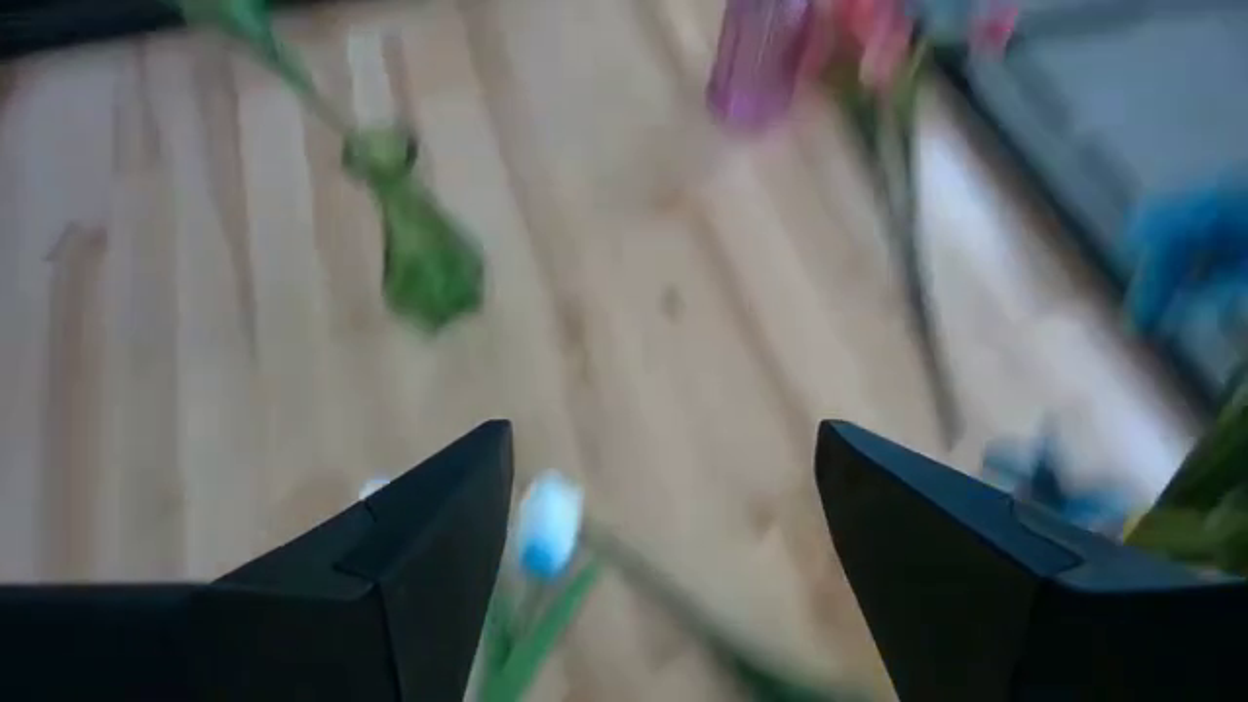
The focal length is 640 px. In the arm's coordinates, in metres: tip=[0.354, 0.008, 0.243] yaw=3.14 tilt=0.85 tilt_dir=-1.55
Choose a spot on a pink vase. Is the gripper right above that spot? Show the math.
Pink vase: pixel (761, 51)
Going straight down, the gripper lands at: (653, 605)
Error right in the picture ≈ 0.080 m
Error up in the picture ≈ 0.347 m
Picture right, in the arm's axes = (cos(yaw), sin(yaw)) = (cos(3.14), sin(3.14)) = (-1.000, 0.002)
Picture up, in the arm's axes = (-sin(yaw), cos(yaw)) = (-0.002, -1.000)
Move = error right · picture right + error up · picture up = 0.080 · (-1.000, 0.002) + 0.347 · (-0.002, -1.000) = (-0.081, -0.347) m
Target = tip + move = (0.354, 0.008) + (-0.081, -0.347) = (0.273, -0.339) m
Distance to move = √((-0.081)² + (-0.347)²) = 0.356 m
Lined up (within 0.02 m)? 0.356 ≥ 0.02, so no
